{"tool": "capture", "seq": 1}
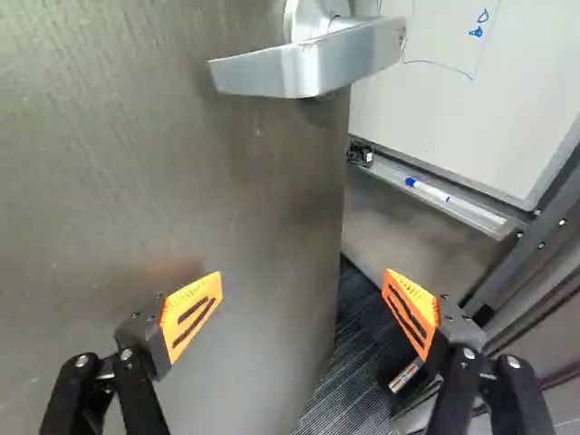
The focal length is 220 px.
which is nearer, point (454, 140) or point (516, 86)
Point (516, 86)

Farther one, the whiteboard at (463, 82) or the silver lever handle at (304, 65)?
The whiteboard

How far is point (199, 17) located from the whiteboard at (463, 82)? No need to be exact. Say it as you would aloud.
Five hundred twenty-three millimetres

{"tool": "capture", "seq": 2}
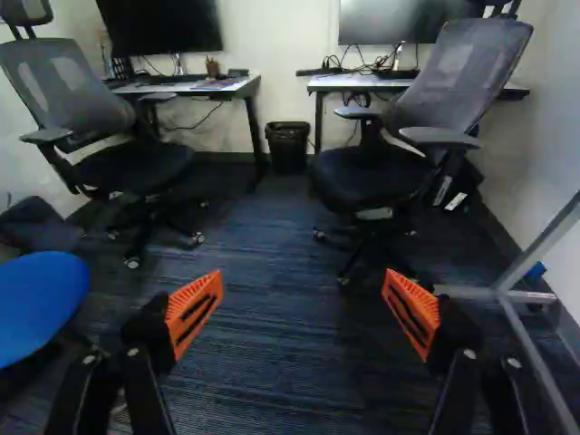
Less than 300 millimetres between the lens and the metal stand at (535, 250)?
No

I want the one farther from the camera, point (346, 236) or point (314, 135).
Point (314, 135)

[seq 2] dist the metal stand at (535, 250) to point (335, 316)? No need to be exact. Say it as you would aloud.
Seven hundred ninety millimetres

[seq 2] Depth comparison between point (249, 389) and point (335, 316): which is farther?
Point (335, 316)

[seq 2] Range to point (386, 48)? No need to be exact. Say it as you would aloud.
One thousand four hundred thirty-one millimetres

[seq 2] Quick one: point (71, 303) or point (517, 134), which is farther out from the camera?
Point (517, 134)

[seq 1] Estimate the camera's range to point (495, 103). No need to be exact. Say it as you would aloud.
Four hundred millimetres

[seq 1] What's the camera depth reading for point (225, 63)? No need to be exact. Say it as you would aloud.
One hundred twenty-seven millimetres

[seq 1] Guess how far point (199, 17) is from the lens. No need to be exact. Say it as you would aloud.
One hundred twenty-nine millimetres

